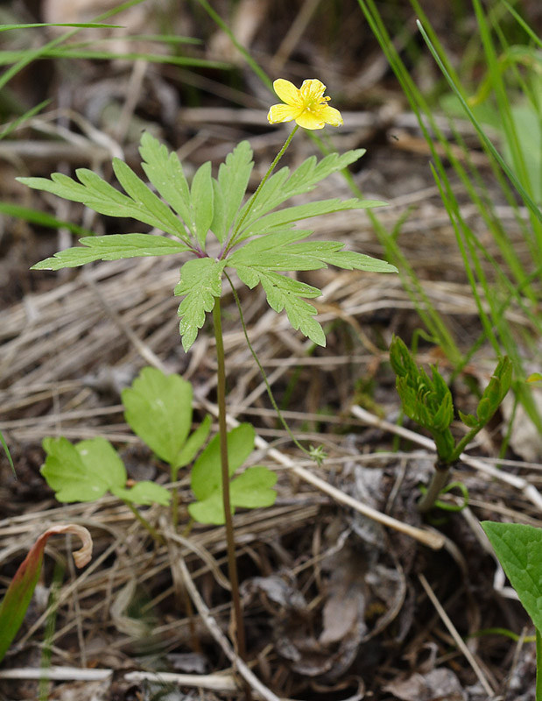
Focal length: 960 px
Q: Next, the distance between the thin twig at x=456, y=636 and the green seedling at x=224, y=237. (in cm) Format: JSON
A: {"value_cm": 13.3}
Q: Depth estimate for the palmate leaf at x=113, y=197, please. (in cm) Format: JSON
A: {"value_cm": 23.1}
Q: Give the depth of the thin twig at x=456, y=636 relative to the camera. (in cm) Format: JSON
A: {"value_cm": 27.4}
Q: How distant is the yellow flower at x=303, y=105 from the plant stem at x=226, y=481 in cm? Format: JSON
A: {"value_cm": 9.5}
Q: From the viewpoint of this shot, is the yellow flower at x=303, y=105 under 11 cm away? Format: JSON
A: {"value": false}
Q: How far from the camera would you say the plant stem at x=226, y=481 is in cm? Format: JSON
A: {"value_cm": 24.5}
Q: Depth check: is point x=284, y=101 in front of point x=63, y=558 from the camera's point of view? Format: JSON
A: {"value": true}
